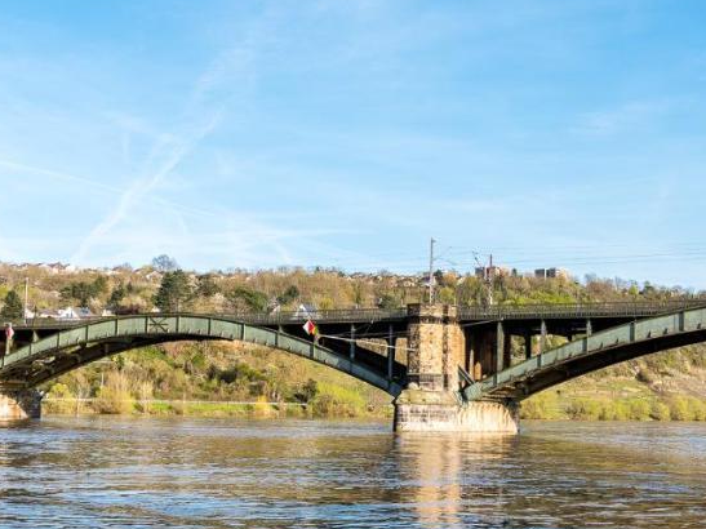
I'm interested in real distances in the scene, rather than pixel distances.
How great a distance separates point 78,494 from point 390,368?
4871 centimetres

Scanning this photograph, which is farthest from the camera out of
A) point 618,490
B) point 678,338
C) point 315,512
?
point 678,338

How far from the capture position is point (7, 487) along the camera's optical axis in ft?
105

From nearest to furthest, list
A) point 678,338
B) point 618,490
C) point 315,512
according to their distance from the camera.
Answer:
1. point 315,512
2. point 618,490
3. point 678,338

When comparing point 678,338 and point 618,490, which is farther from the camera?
point 678,338

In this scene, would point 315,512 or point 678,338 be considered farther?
point 678,338

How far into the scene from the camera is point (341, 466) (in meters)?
43.6

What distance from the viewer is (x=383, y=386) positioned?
77840mm

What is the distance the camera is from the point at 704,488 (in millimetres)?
35490

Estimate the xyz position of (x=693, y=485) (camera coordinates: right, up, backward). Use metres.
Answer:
(11.64, -7.58, -36.46)

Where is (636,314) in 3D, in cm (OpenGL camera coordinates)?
(1783, -316, -6751)

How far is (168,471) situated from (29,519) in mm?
15376

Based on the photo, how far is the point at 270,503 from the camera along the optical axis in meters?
27.9

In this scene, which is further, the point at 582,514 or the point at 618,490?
the point at 618,490

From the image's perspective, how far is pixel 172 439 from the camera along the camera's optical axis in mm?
64010

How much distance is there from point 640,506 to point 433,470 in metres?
14.2

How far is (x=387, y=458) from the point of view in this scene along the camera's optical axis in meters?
49.1

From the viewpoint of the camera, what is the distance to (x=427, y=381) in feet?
247

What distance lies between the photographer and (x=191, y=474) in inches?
1495

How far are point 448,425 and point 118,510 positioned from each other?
49.7 meters

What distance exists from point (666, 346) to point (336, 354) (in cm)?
2305

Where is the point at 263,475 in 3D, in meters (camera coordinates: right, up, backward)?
(-3.12, -7.44, -37.86)

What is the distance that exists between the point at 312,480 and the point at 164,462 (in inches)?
398
